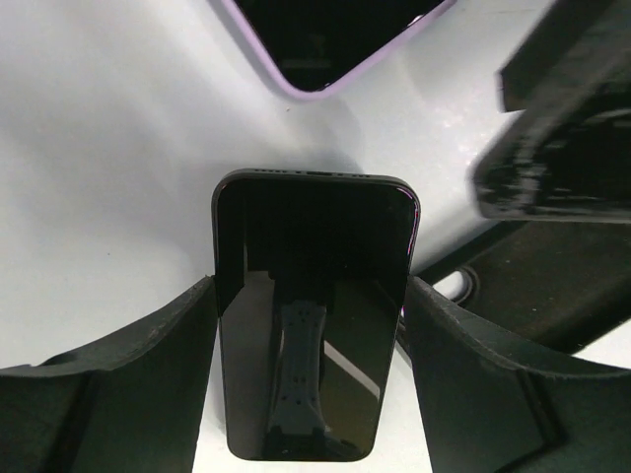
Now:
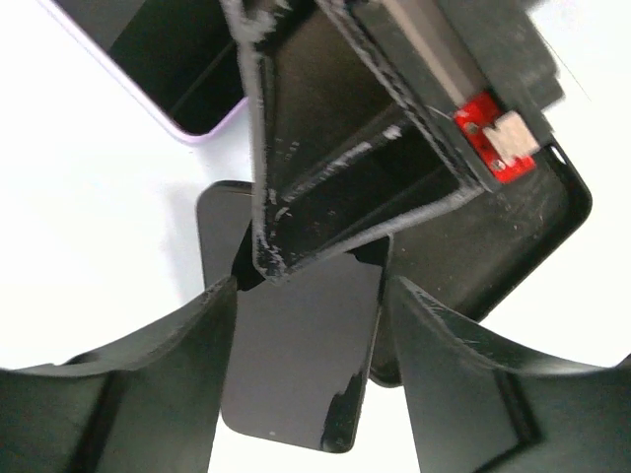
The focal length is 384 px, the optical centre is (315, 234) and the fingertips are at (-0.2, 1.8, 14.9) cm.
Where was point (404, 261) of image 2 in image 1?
[505, 274]
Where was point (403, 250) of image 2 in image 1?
[508, 262]
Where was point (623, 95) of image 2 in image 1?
out of view
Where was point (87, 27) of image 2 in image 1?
out of view
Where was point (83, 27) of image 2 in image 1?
out of view
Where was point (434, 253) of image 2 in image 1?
[541, 270]
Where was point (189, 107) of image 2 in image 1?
[304, 57]
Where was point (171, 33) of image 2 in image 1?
out of view
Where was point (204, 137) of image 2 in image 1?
[313, 96]
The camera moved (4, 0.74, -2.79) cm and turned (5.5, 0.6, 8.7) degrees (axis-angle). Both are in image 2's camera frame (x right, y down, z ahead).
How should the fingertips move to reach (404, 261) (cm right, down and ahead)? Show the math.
Match in image 1: (505, 274)
Lens distortion: small
Corrected for the turn = (505, 274) rotated by (-5.5, -0.6, -8.7) degrees = (509, 282)
Shift in x = 509 - 404 = 105 px
Pixels from centre = 509 - 315 = 194 px
Depth = (focal length * move right - pixels from centre * move ahead) / shift = (384 * 4 - 194 * (-2.79)) / 105 = (1536 - (-541.26)) / 105 = 2077.26 / 105 = 19.8 cm
Right of the camera = (x - centre x) * depth / focal length = (404 - 315) * 19.8 / 384 = 4.6 cm
Down from the camera = (y - centre y) * depth / focal length = (261 - 234) * 19.8 / 384 = 1.4 cm
From the fingertips = (right, down, depth) - fingertips = (4.6, 1.4, 19.8) - (-0.2, 1.8, 14.9) = (4.8, -0.4, 4.9) cm
Would the fingertips close on that exact spot? no
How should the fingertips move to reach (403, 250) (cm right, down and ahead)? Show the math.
Match in image 1: (508, 262)
Lens distortion: small
Corrected for the turn = (508, 262) rotated by (-5.5, -0.6, -8.7) degrees = (509, 270)
Shift in x = 509 - 403 = 106 px
Pixels from centre = 509 - 315 = 194 px
Depth = (focal length * move right - pixels from centre * move ahead) / shift = (384 * 4 - 194 * (-2.79)) / 106 = (1536 - (-541.26)) / 106 = 2077.26 / 106 = 19.6 cm
Right of the camera = (x - centre x) * depth / focal length = (403 - 315) * 19.6 / 384 = 4.5 cm
Down from the camera = (y - centre y) * depth / focal length = (250 - 234) * 19.6 / 384 = 0.8 cm
From the fingertips = (right, down, depth) - fingertips = (4.5, 0.8, 19.6) - (-0.2, 1.8, 14.9) = (4.7, -1.0, 4.7) cm
Would the fingertips close on that exact spot? no
